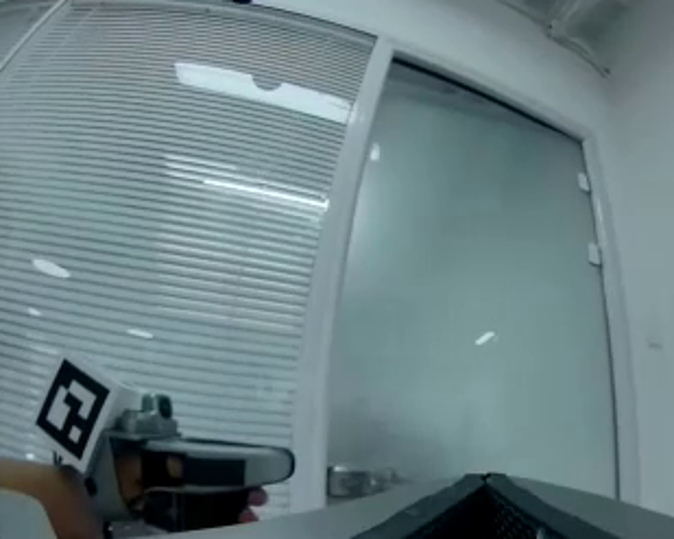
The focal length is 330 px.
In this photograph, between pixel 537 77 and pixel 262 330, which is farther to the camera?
pixel 537 77

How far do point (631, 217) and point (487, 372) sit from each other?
89.6 cm

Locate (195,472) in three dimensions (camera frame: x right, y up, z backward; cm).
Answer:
(-10.9, -13.4, -21.7)

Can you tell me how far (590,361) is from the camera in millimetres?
760

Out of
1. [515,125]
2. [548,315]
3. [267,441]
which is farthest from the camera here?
[515,125]

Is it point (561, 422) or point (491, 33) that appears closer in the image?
point (561, 422)

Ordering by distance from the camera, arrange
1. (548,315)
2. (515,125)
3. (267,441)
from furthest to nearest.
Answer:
(515,125), (548,315), (267,441)

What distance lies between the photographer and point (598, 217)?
0.915 meters

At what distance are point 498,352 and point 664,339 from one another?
0.657 meters

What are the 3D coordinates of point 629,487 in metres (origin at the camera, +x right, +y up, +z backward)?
(0.786, -0.638, -0.558)

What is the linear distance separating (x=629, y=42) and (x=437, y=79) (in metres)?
1.171

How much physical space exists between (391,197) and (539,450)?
0.810 metres

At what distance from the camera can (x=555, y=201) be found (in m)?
0.969

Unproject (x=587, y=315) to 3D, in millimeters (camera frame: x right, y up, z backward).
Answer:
(769, -130, -816)

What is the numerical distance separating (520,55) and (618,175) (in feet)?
2.198

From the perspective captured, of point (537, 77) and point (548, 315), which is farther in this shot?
point (537, 77)

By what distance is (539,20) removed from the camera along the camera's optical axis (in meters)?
1.321

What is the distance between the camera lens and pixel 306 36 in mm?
999

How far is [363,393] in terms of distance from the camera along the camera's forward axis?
0.733 meters

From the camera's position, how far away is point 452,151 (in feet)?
3.248

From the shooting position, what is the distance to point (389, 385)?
74.1 centimetres

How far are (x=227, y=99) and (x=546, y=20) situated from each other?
1618mm

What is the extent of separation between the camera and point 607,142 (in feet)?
3.469
